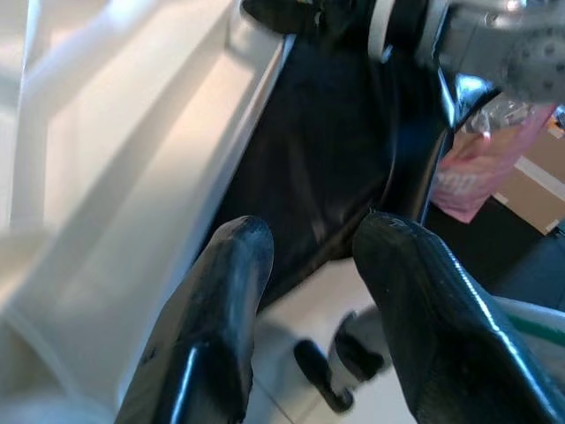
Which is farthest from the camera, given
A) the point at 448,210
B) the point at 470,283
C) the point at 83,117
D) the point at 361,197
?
the point at 448,210

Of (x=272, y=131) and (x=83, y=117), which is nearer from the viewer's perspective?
(x=83, y=117)

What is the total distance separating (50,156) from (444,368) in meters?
0.21

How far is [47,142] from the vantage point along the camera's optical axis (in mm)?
192

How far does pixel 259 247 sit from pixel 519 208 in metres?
1.03

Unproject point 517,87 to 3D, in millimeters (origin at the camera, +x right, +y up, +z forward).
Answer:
(163, 88, 251)

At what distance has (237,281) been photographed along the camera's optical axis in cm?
6.8

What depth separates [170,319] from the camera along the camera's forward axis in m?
0.06

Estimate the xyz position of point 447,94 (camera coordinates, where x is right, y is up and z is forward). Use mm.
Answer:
(130, 95, 290)

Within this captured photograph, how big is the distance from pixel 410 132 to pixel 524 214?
81.0 centimetres

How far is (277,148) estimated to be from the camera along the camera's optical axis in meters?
0.27

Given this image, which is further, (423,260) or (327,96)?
(327,96)

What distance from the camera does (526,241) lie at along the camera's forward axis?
0.92 meters

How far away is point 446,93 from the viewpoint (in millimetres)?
290

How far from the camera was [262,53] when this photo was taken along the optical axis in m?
0.30

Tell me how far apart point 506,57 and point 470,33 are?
3.0 centimetres

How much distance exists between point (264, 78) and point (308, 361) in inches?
28.24

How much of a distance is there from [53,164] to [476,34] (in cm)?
28.0

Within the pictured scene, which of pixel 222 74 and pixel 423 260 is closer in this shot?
pixel 423 260

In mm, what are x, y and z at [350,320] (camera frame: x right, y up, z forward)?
(99, -169, 562)

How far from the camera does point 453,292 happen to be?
2.45 inches

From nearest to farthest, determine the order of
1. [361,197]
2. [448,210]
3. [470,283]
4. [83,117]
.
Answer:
[470,283], [83,117], [361,197], [448,210]

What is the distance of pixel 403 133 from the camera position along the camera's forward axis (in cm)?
30.1
